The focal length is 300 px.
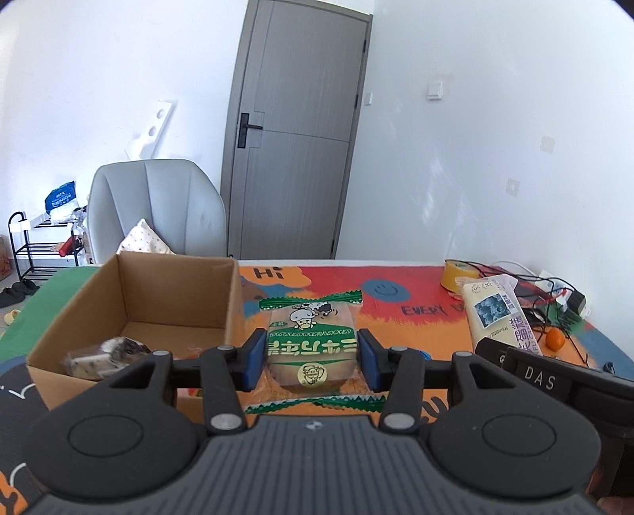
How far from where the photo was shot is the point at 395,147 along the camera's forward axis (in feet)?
4.69

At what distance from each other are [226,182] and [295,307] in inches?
70.62

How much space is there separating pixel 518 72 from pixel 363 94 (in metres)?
1.25

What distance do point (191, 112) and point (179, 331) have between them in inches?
65.58

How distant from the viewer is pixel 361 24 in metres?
1.53

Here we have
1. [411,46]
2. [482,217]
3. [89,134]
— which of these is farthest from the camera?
[89,134]

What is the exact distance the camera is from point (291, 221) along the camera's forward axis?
79.63 inches

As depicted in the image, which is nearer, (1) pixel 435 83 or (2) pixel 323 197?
(1) pixel 435 83

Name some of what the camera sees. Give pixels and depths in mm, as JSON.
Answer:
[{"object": "green-and-white wrapped cake", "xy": [311, 337], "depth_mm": 135}, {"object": "open cardboard box", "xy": [234, 301], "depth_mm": 250}, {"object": "grey chair", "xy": [155, 206], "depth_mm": 825}, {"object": "dark-speckled wrapped snack", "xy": [105, 357], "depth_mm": 181}]

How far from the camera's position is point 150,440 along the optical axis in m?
0.05

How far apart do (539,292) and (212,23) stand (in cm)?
211.7

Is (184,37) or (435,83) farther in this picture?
(184,37)

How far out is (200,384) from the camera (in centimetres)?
9.1

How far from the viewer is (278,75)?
157.3cm

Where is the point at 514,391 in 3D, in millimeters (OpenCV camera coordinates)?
(55, 34, 61)

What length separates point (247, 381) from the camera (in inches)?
3.80

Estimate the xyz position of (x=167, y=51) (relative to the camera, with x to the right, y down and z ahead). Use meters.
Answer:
(-0.895, -1.313, 1.289)

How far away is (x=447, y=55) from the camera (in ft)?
3.15
